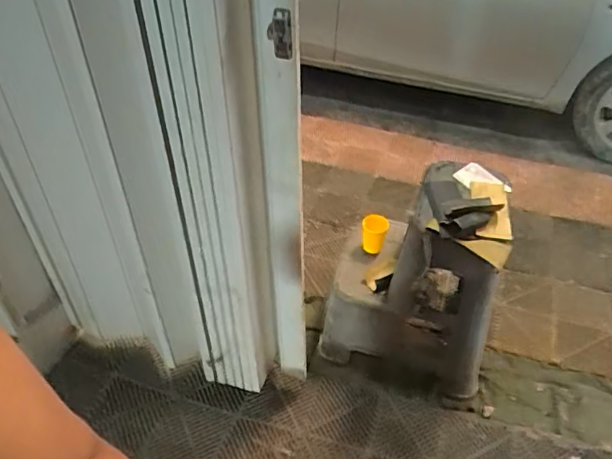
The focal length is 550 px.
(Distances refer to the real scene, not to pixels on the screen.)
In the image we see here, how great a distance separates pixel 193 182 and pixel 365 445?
34.84 inches

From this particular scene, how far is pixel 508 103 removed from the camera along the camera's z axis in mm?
2641

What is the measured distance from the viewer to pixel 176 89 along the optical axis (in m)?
0.981

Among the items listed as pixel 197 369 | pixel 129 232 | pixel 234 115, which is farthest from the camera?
pixel 197 369

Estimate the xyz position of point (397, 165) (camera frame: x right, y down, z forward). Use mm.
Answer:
(417, -293, 2470)

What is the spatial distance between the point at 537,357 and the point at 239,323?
3.375ft

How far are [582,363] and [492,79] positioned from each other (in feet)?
4.506

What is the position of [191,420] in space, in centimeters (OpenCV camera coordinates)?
(-32.1, 53.8, 156.8)

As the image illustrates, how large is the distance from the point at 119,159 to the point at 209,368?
710 millimetres

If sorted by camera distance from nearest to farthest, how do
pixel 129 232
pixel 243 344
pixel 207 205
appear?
1. pixel 207 205
2. pixel 129 232
3. pixel 243 344

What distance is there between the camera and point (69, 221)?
54.40 inches

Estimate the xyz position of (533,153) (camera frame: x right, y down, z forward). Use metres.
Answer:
(1.155, -0.385, 2.698)

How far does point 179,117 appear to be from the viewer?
1024mm

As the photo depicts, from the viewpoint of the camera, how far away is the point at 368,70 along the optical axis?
2.665 m

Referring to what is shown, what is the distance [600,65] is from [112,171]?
7.015 feet

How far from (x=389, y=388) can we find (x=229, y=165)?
2.969ft

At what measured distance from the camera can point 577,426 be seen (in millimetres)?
1567

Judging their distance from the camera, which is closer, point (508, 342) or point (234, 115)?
point (234, 115)

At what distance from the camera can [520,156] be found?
8.933 feet

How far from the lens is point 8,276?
4.896ft

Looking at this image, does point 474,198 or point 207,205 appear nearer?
point 207,205

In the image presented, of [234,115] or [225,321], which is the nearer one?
[234,115]

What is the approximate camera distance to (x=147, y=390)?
1606 millimetres
